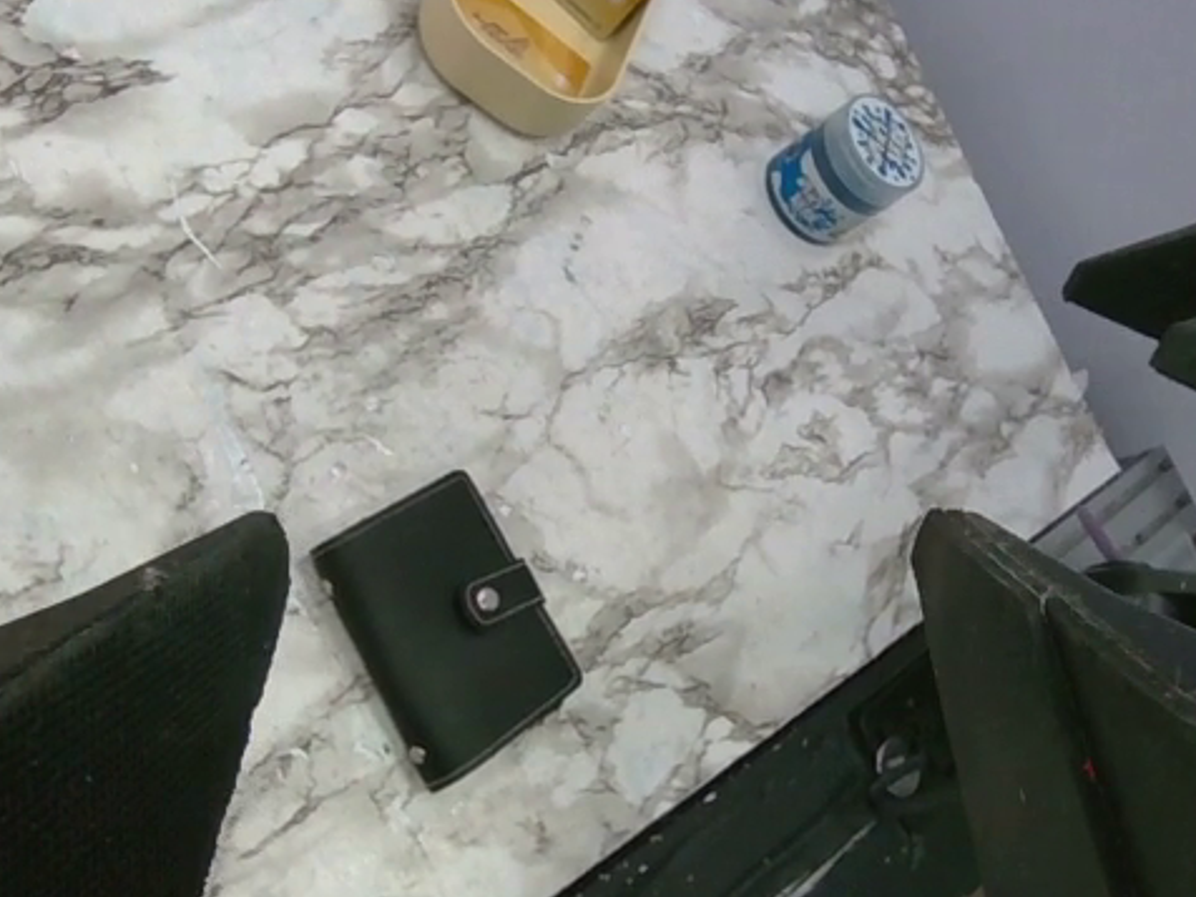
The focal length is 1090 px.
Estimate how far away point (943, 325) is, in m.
0.725
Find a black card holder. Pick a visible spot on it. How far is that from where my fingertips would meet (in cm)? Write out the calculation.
Where the fingertips would meet: pixel (603, 534), depth: about 14.9 cm
Black card holder: pixel (471, 667), depth: about 42.9 cm
Forward = object depth - fingertip depth = 42.9 - 14.9 = 28.0 cm
Right of the fingertips: about -6.6 cm
Down from the fingertips: about 8.7 cm
Distance = sqrt(forward^2 + right^2 + down^2) = sqrt(28.0^2 + (-6.6)^2 + 8.7^2) = 30.1 cm
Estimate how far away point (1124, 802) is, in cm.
8.9
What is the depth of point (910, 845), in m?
0.554
